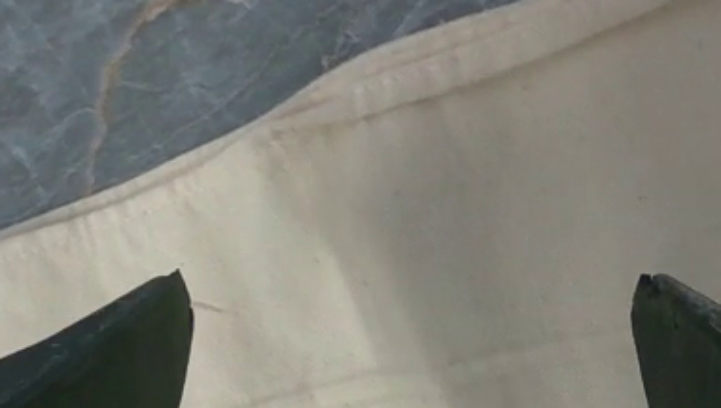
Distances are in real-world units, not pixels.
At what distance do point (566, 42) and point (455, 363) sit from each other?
7.4 cm

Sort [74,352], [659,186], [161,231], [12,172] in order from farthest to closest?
[12,172] → [161,231] → [659,186] → [74,352]

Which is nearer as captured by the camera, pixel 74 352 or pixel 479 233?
pixel 74 352

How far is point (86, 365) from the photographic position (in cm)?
10.5

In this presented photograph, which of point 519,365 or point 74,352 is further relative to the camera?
point 519,365

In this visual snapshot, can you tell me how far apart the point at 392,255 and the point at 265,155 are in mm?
41

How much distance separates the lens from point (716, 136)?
0.524 feet

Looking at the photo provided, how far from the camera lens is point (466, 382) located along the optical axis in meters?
0.178

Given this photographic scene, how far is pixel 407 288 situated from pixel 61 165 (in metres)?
0.106

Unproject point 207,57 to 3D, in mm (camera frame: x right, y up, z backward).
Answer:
(-38, 37, -211)

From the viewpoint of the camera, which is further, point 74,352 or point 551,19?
point 551,19

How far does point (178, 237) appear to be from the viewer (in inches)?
8.26

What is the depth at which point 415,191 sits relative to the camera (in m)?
0.184

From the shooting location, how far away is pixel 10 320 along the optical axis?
0.757 ft

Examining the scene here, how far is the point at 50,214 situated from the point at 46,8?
0.189ft

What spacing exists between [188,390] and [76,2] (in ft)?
0.360

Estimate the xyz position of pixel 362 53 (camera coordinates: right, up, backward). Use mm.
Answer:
(1, 35, -193)

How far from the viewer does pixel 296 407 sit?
0.634 ft

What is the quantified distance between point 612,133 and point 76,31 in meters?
0.147

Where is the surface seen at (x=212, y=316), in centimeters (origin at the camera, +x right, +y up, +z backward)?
(-3.6, -2.8, -20.3)

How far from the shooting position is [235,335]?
7.89 inches

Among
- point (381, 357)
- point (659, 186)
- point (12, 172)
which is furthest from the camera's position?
point (12, 172)

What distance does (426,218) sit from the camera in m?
0.183
